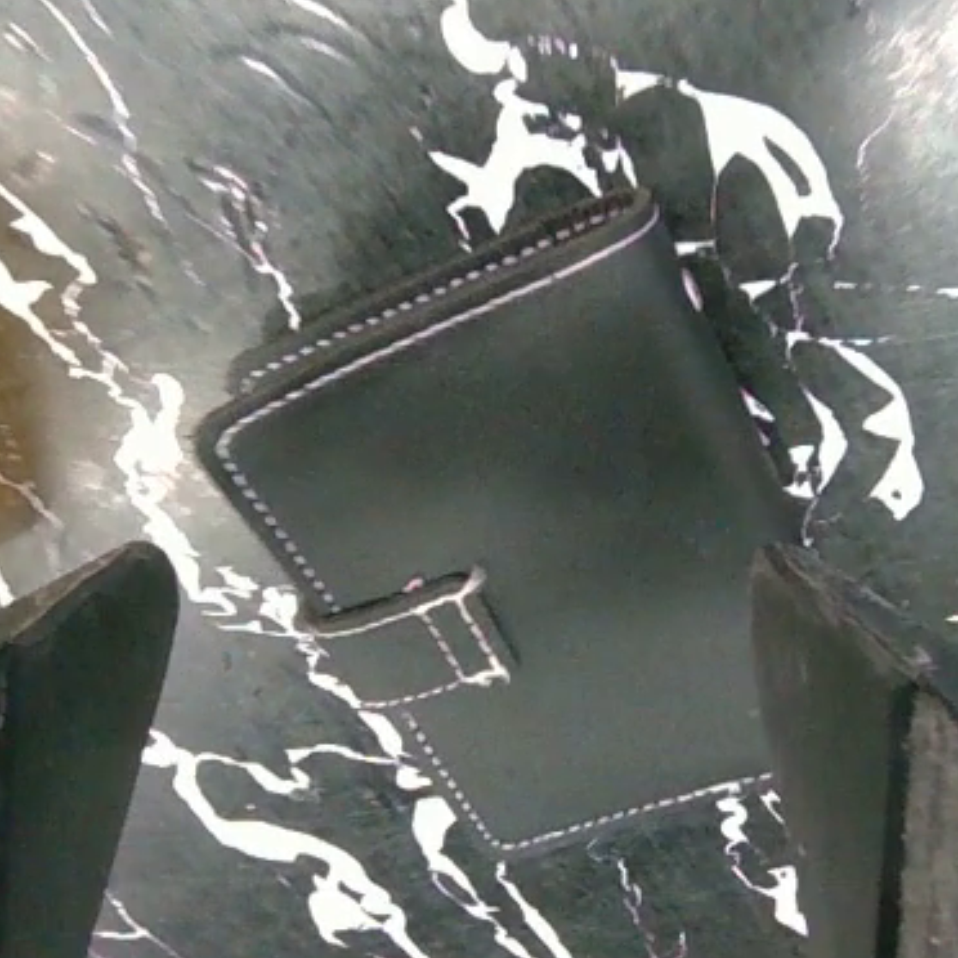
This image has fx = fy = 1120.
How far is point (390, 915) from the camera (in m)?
0.261
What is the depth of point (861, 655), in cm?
10.3
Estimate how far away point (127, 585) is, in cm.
13.3
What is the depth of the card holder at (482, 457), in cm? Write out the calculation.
Real size ≈ 7.6 cm
Edge pixels: (323, 646), (762, 446)
Apparent size = √((762 - 323)² + (646 - 446)²) = 482 px
Distance from the camera = focal length · real size / apparent size = 1120 · 7.6 / 482 = 17.7 cm
